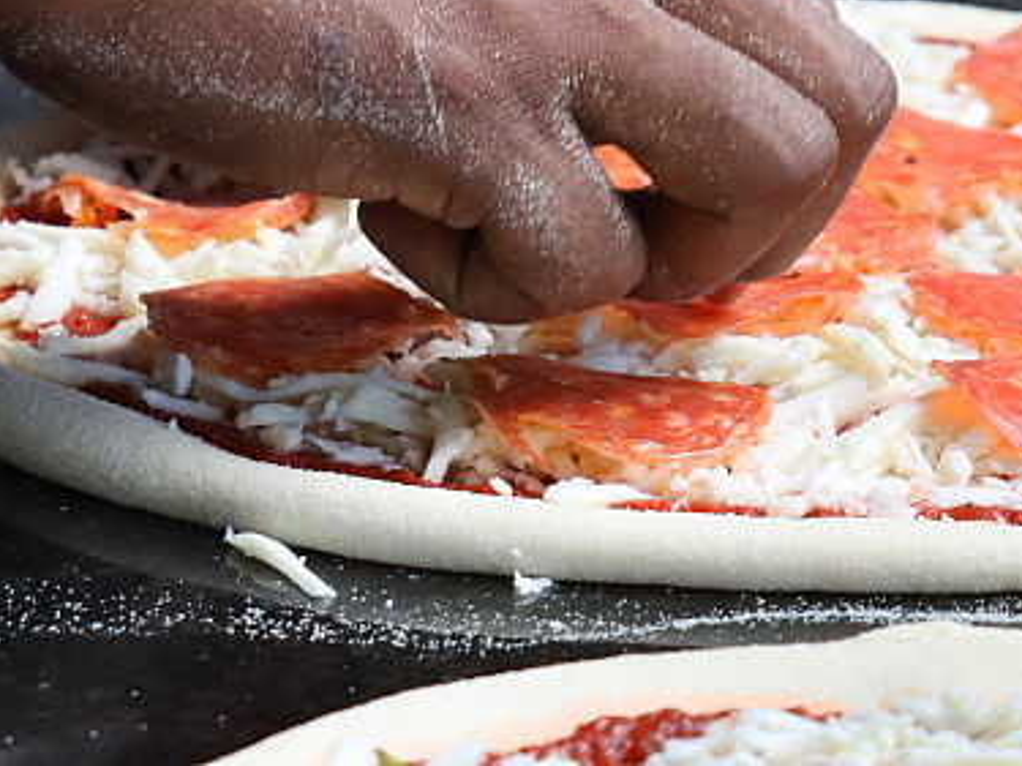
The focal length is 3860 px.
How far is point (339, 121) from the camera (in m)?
0.500
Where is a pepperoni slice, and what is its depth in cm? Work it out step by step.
Location: (611, 410)
Edge pixels: (442, 377), (761, 429)
Size in the image = √((761 − 442)² + (429 − 377)²) = 323 px
Physical size ≈ 4.6 cm
Distance = focal length × physical size ÷ size in the image = 3860 × 4.6 ÷ 323 = 55.0 cm
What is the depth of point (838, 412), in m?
0.560
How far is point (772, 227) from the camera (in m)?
0.526
